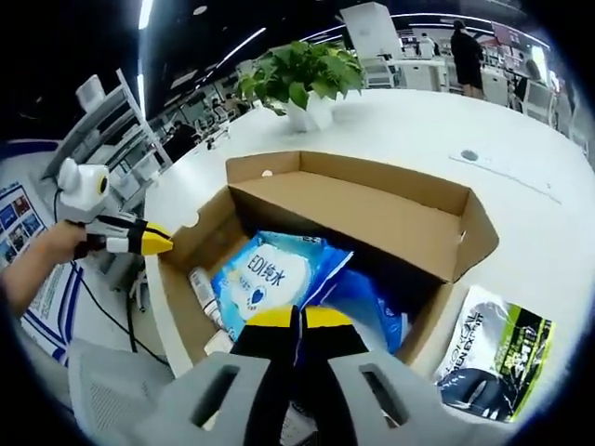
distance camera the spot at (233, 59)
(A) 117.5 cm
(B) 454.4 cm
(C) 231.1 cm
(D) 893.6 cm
B

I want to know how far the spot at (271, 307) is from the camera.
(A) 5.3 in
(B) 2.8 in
A

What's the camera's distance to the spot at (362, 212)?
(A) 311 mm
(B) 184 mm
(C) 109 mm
B

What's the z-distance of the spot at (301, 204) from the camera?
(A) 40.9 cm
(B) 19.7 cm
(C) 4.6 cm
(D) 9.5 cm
B

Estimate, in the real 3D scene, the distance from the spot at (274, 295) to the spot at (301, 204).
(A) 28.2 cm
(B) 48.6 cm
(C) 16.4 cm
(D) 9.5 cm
D

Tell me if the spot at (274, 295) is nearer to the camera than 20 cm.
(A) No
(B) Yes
B

